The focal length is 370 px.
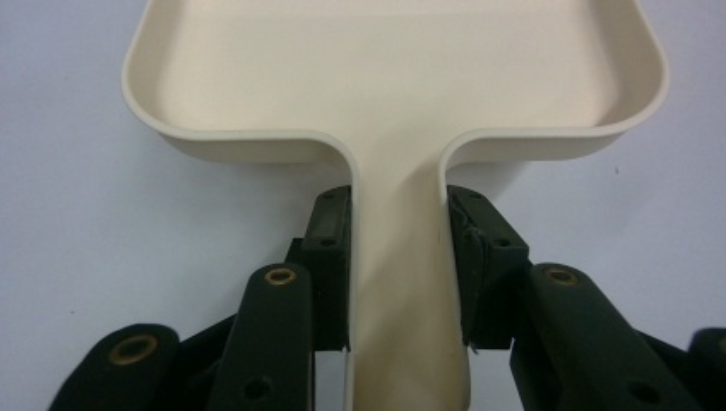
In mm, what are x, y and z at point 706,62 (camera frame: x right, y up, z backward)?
(175, 73, -189)

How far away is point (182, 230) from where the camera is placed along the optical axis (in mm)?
171

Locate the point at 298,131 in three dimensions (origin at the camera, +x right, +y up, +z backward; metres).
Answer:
(-0.017, 0.020, -0.097)

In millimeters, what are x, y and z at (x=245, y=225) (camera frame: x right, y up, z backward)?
(-54, -9, -170)

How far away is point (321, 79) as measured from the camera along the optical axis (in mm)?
142

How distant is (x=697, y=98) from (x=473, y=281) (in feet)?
0.622

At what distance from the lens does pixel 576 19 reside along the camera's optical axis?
0.480 ft

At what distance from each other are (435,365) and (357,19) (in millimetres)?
132

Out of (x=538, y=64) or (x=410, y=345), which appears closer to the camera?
(x=410, y=345)

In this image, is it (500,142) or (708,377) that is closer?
(708,377)

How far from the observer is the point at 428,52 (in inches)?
5.72

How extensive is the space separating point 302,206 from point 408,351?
0.094 m

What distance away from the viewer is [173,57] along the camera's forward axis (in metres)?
0.141

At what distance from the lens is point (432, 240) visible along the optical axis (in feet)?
0.342

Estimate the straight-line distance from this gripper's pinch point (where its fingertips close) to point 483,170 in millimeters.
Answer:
80

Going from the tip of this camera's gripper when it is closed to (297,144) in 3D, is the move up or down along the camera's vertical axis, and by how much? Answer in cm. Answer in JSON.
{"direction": "up", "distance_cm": 2.4}

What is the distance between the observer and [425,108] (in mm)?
135

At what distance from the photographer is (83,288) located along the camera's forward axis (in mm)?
163

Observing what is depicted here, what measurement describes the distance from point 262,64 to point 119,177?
0.321 ft

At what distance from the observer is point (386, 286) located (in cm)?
10.2

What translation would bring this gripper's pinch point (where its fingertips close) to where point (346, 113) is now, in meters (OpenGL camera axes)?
(-0.016, 0.041, -0.023)

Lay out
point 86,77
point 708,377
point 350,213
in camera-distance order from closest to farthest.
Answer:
point 708,377 → point 350,213 → point 86,77

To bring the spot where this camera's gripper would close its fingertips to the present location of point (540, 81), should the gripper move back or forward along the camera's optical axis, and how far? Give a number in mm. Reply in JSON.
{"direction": "forward", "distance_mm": 23}

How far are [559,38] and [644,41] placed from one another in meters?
0.034

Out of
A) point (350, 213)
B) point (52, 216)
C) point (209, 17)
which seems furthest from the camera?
point (52, 216)

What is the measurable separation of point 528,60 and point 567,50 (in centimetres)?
1.6

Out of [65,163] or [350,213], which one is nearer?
[350,213]
